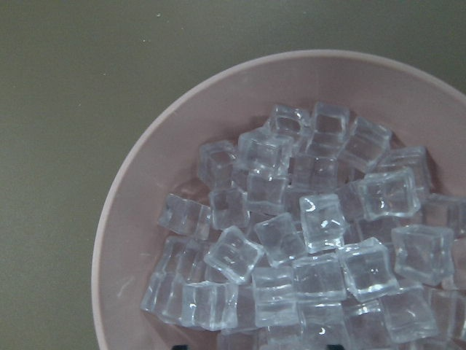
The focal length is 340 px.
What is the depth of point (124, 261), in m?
0.167
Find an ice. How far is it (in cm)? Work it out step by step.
Pixel: (423, 247)
Endpoints: (422, 225), (422, 282)
Size in pixels = 282 - 225 = 57 px
Physical size ≈ 2.8 cm
Depth = focal length · physical size / size in pixels = 340 · 2.8 / 57 = 16.7 cm
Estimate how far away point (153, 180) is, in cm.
17.6
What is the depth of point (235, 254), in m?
0.178
